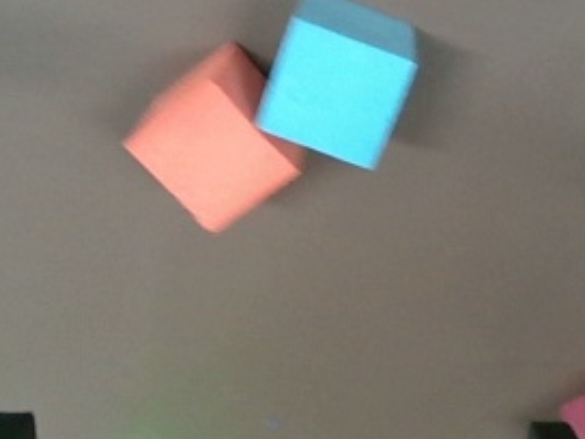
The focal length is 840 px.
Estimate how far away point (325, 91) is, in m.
0.392
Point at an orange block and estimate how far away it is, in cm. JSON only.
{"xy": [196, 138], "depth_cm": 40.7}
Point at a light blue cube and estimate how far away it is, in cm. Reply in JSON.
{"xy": [340, 78], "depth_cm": 38.9}
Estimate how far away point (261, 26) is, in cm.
44.6
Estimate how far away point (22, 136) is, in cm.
48.2
